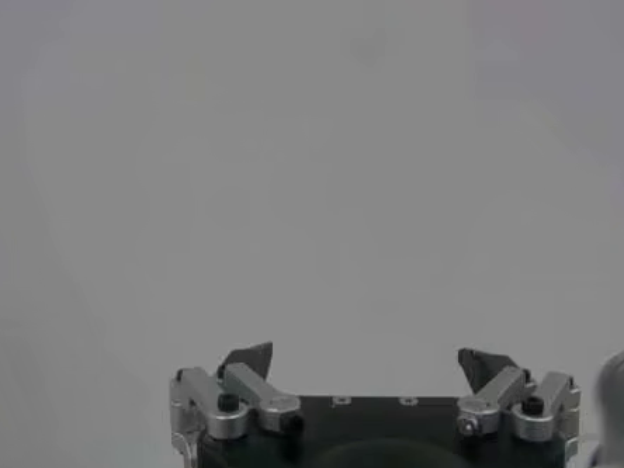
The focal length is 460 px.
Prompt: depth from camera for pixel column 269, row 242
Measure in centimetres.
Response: 52.7 centimetres.

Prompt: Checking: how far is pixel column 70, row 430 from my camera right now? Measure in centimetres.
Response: 54.6 centimetres.

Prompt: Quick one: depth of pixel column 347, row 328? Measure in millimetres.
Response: 549 millimetres.

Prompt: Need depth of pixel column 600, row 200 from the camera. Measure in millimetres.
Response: 532 millimetres.

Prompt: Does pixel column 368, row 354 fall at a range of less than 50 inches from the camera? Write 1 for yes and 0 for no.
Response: 1

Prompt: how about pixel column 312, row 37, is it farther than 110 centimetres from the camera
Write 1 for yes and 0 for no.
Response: 0

